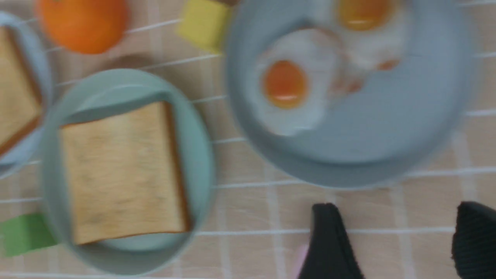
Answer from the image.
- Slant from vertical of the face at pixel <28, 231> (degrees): 1°
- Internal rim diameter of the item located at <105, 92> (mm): 176 millimeters
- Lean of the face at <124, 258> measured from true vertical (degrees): 46°
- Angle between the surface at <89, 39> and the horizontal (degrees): 75°
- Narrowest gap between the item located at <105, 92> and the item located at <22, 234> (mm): 10 millimeters
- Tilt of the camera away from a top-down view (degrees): 20°
